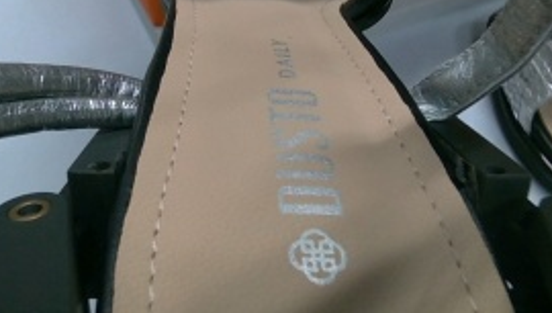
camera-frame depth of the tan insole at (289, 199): 7 cm
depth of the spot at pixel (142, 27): 20 cm
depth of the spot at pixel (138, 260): 6 cm
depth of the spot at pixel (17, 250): 6 cm
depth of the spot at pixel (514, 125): 19 cm
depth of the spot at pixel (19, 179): 15 cm
